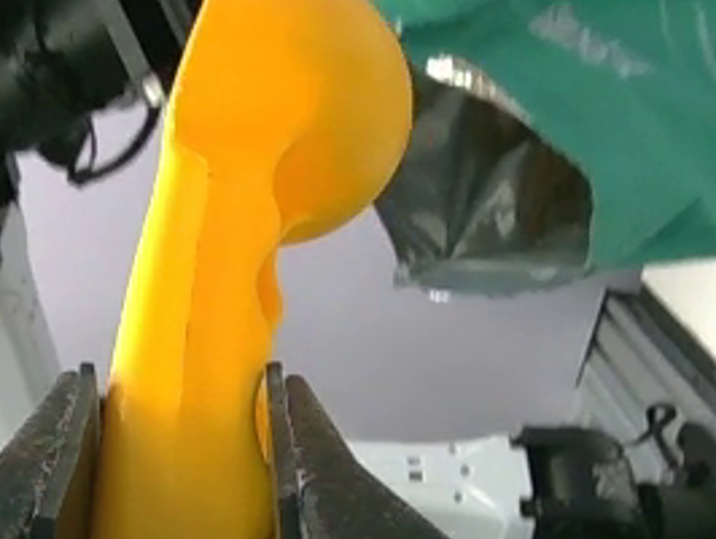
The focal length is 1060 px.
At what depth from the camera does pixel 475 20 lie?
1.164ft

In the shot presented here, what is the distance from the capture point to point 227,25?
19.9cm

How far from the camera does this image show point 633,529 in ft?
2.069

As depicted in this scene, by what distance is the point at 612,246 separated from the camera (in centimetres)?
37.9

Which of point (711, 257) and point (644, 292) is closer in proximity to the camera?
point (711, 257)

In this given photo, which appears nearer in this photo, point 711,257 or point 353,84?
point 353,84

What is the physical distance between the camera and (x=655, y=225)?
38.2cm

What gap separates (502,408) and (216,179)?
828 millimetres

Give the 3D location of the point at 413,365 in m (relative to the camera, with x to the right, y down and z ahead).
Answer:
(0.047, 0.084, 0.952)

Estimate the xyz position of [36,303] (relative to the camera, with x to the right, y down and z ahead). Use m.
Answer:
(-0.165, 0.017, 0.530)

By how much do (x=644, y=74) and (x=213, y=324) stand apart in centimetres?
25.6

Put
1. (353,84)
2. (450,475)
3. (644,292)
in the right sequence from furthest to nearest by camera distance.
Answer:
1. (644,292)
2. (450,475)
3. (353,84)

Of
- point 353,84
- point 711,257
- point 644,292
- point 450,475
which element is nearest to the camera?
point 353,84

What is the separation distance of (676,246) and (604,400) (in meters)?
0.550

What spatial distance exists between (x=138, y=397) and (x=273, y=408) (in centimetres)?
1.7

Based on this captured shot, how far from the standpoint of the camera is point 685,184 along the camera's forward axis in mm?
380

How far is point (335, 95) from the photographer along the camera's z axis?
203mm

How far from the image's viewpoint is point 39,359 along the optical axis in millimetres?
539

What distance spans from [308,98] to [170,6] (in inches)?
7.44

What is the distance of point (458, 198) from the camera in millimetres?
376

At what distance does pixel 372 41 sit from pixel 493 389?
0.784m

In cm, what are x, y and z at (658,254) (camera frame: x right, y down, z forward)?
(10.6, -0.6, 39.0)
